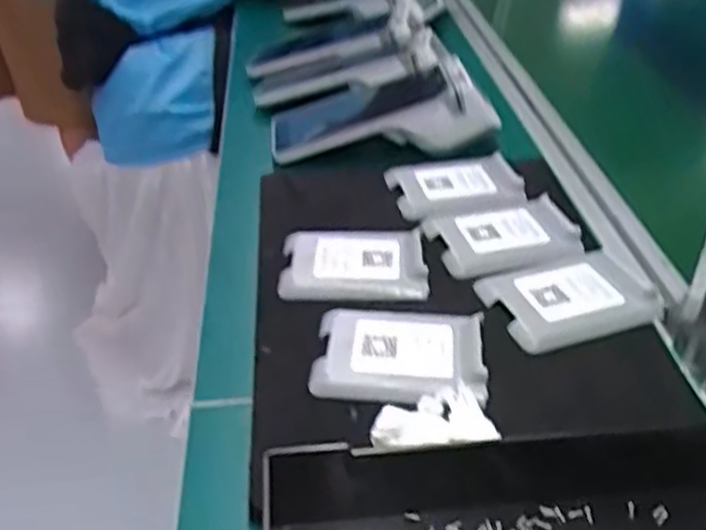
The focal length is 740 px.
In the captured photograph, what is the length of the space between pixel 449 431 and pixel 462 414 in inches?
0.47

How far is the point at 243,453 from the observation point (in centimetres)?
40.8

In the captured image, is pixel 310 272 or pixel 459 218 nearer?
pixel 310 272

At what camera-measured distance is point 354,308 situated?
0.489m

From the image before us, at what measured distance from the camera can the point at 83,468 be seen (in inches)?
60.31

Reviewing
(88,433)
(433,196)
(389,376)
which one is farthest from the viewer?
(88,433)

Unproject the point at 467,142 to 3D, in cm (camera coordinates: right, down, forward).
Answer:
(10.4, -11.2, 67.6)

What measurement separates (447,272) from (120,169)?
85.3cm

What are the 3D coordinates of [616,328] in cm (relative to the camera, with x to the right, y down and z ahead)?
(16.7, 4.0, 46.8)

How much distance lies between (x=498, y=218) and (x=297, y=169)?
0.198m

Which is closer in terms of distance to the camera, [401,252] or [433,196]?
[401,252]

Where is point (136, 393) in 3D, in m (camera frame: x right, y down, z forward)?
(-0.459, 0.272, 1.567)

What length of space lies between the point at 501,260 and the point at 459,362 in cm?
11.8

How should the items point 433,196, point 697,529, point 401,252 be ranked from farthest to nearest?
point 433,196
point 401,252
point 697,529

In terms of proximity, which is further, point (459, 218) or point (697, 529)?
point (459, 218)

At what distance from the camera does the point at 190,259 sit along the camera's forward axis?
1.482 meters

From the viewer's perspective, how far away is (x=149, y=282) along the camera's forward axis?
5.108 feet

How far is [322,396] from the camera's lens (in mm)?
431

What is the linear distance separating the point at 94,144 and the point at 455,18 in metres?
0.633

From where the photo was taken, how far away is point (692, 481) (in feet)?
1.188

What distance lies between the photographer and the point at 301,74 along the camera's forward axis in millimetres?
814

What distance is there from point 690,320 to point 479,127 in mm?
291

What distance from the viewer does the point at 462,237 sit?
1.831 feet
